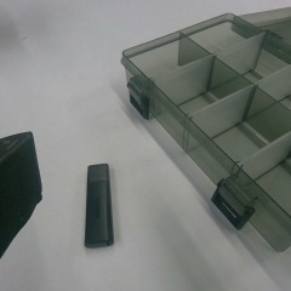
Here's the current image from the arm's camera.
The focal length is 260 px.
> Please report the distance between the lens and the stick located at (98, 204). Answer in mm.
I'd estimate 179 mm.
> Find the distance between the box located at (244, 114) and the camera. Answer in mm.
222 mm or so.
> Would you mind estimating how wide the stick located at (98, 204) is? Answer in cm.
Around 1.6 cm across.
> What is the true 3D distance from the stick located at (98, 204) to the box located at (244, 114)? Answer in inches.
5.5 in
